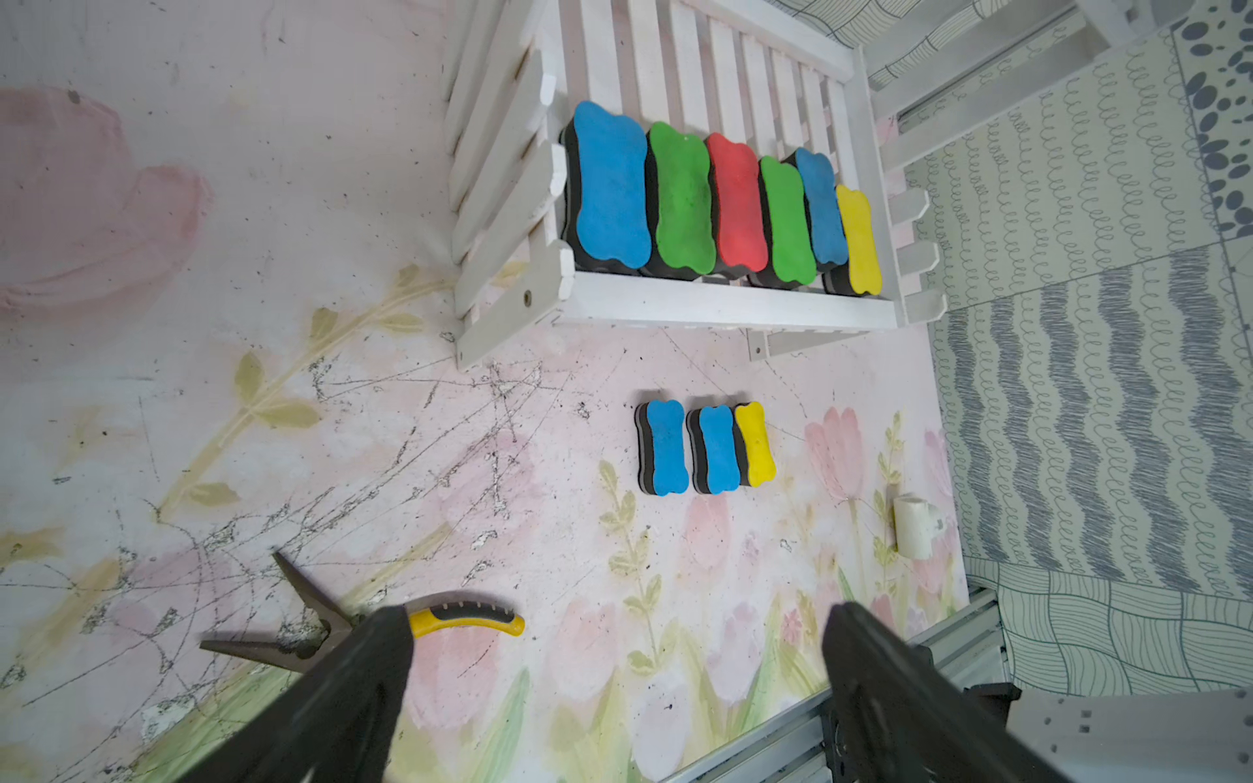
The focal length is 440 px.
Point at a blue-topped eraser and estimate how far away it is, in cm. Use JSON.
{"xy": [829, 243], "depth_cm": 27.7}
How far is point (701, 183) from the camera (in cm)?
22.5
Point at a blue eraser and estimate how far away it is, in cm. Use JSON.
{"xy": [658, 417], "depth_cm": 35.8}
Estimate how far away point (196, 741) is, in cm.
21.4
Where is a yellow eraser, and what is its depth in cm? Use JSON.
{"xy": [759, 468], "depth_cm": 40.5}
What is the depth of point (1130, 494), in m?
0.53
